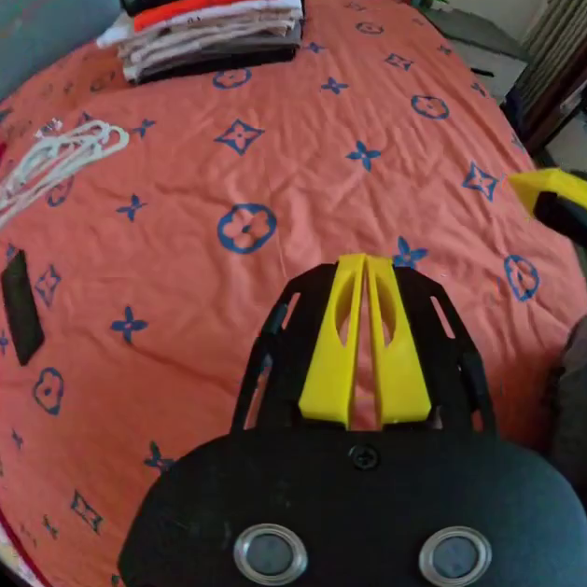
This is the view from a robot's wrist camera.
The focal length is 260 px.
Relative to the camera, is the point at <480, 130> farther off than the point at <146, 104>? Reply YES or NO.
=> NO.
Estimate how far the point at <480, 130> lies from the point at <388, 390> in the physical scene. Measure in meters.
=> 0.47 m.
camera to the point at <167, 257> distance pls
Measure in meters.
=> 0.29 m.
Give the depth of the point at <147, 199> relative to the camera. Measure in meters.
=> 0.31 m.
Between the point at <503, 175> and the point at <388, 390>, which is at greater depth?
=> The point at <503, 175>.
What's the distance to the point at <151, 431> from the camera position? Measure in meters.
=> 0.25 m.
